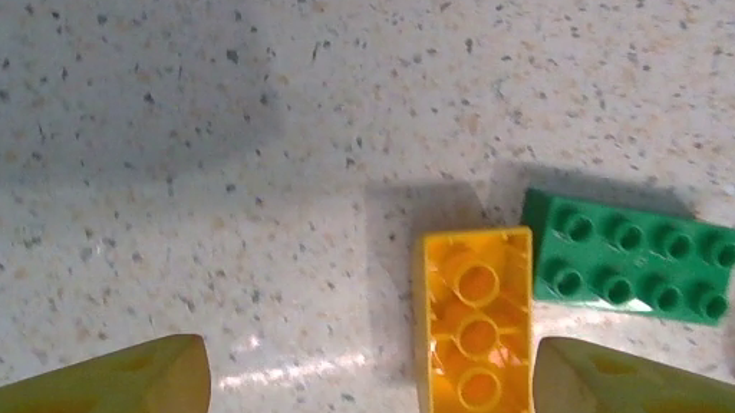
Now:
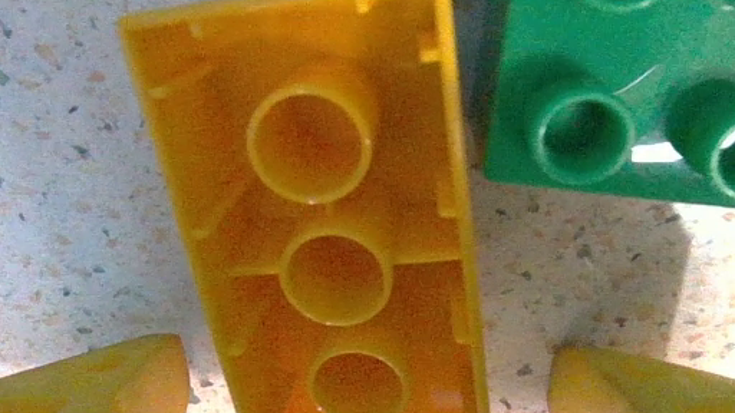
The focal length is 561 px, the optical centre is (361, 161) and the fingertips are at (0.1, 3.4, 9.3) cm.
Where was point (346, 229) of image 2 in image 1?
[485, 317]
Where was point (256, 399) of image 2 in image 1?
[437, 396]
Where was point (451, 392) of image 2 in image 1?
[516, 389]
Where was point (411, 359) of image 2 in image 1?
[502, 374]
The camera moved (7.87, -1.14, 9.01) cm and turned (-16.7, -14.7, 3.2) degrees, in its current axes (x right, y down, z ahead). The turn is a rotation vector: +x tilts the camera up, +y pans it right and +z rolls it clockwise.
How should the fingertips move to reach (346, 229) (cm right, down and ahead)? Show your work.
Same point in image 1: (485, 317)
Lens distortion: small
Corrected for the turn = (485, 317) rotated by (16.7, 14.7, -3.2) degrees = (646, 144)
Parallax in x = 646 - 346 = 300 px
Pixels from centre = 646 - 361 = 285 px
Depth = (focal length · move right - pixels from centre · move ahead) / parallax = (561 · 7.87 - 285 · 9.01) / 300 = (4415.07 - 2567.85) / 300 = 1847.22 / 300 = 6.2 cm
Right of the camera = (x - centre x) · depth / focal length = (346 - 361) · 6.2 / 561 = -0.2 cm
Down from the camera = (y - centre y) · depth / focal length = (229 - 161) · 6.2 / 561 = 0.8 cm
From the fingertips = (right, down, depth) - fingertips = (-0.2, 0.8, 6.2) - (0.1, 3.4, 9.3) = (-0.3, -2.6, -3.1) cm
Between the fingers? no
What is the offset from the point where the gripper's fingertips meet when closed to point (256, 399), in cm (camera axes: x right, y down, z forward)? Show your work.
Same point in image 1: (437, 396)
Lens distortion: small
Corrected for the turn = (437, 396) rotated by (16.7, 14.7, -3.2) degrees = (590, 221)
Parallax in x = 590 - 256 = 334 px
Pixels from centre = 590 - 361 = 229 px
Depth = (focal length · move right - pixels from centre · move ahead) / parallax = (561 · 7.87 - 229 · 9.01) / 334 = (4415.07 - 2063.29) / 334 = 2351.78 / 334 = 7.0 cm
Right of the camera = (x - centre x) · depth / focal length = (256 - 361) · 7.0 / 561 = -1.3 cm
Down from the camera = (y - centre y) · depth / focal length = (399 - 161) · 7.0 / 561 = 3.0 cm
From the fingertips = (right, down, depth) - fingertips = (-1.3, 3.0, 7.0) - (0.1, 3.4, 9.3) = (-1.4, -0.4, -2.3) cm
Between the fingers? maybe
